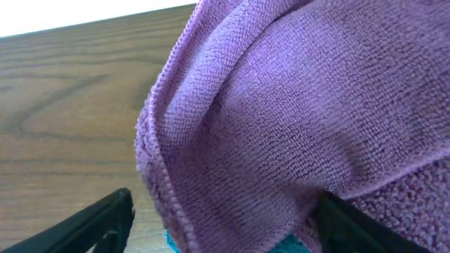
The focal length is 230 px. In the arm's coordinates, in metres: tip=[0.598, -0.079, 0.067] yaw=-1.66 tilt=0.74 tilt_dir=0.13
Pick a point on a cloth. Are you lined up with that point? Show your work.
Cloth: at (296, 109)
Going straight down, the gripper lands at: (224, 208)
Offset right in the image ≈ 0.033 m
Offset up in the image ≈ 0.043 m
Image right, in the arm's axes = (cos(yaw), sin(yaw)) = (cos(-1.66), sin(-1.66)) = (-0.089, -0.996)
Image up, in the arm's axes = (-sin(yaw), cos(yaw)) = (0.996, -0.089)
Move = offset right * image right + offset up * image up = 0.033 * (-0.089, -0.996) + 0.043 * (0.996, -0.089) = (0.040, -0.037) m
Goal = tip + move = (0.598, -0.079) + (0.040, -0.037) = (0.638, -0.116) m
Length of the move = sqrt(0.040^2 + (-0.037)^2) = 0.054 m
Lined up (within 0.02 m)? 0.054 >= 0.02, so no
